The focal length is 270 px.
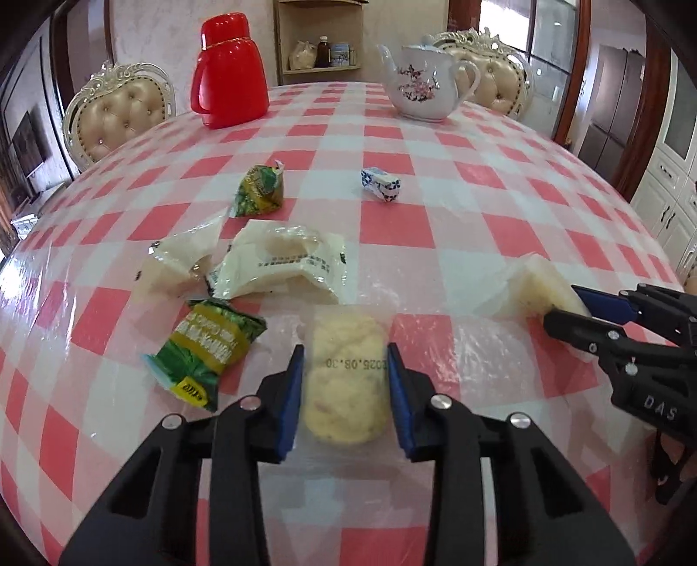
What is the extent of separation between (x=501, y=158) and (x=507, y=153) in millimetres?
41

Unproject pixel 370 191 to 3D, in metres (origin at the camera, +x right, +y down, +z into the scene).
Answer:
(0.020, -0.083, 0.233)

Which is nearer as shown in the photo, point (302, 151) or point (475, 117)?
point (302, 151)

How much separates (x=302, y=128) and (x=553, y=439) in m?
0.453

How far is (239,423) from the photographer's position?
0.067 meters

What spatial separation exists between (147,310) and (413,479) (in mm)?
187

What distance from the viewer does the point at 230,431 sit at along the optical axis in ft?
0.206

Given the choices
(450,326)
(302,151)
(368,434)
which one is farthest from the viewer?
(302,151)

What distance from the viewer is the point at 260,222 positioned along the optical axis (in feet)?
0.551

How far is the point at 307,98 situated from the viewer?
0.508 metres

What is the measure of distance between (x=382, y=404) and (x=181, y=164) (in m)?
0.380

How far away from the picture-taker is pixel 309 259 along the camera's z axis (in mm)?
145

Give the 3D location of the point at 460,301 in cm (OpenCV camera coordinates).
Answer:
(6.9, 1.1, 15.5)

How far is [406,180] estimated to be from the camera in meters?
0.248

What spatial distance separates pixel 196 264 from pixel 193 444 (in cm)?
10.4

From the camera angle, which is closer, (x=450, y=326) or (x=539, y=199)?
(x=450, y=326)

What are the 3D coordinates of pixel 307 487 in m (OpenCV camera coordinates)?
(-0.018, 0.088, 0.090)

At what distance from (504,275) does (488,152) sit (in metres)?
0.265

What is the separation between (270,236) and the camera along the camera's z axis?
156mm

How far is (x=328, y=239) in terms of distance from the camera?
7.29 inches

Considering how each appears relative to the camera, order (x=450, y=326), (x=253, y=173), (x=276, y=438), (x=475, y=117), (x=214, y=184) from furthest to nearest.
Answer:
(x=475, y=117) > (x=214, y=184) > (x=253, y=173) > (x=450, y=326) > (x=276, y=438)

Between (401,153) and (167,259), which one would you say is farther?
(401,153)

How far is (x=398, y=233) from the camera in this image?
195 millimetres
